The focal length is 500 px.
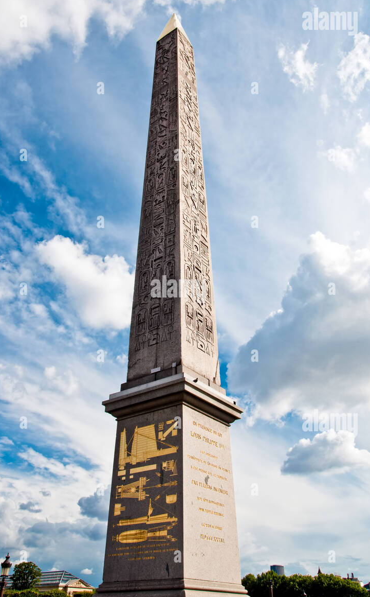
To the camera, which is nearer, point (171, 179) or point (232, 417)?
point (232, 417)

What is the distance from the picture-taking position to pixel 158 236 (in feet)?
32.4

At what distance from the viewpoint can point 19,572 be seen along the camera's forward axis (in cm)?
7032

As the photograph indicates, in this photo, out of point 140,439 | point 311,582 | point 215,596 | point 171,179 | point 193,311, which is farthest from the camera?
point 311,582

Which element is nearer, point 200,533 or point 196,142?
point 200,533

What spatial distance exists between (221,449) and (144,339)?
2317 mm

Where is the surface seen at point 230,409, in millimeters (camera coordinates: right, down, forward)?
(755, 1820, 8210)

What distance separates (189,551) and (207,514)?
704 millimetres

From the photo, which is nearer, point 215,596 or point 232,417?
point 215,596

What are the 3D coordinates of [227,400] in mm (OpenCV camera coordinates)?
(704, 1667, 8206)

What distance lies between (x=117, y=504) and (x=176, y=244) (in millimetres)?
4671

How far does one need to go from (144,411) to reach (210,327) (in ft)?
7.52

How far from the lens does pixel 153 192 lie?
35.4 feet

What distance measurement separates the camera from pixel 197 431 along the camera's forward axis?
7.37 meters

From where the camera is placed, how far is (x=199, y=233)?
10322mm

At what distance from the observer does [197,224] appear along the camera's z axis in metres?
10.4

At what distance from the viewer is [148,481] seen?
22.8 feet

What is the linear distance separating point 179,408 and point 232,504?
1744mm

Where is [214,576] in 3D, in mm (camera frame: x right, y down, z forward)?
(385, 3616, 6439)

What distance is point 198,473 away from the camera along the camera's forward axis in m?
6.95

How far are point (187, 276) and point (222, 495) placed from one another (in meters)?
3.84

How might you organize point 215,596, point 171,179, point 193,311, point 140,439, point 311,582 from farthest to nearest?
point 311,582 → point 171,179 → point 193,311 → point 140,439 → point 215,596

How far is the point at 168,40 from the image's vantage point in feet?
45.7
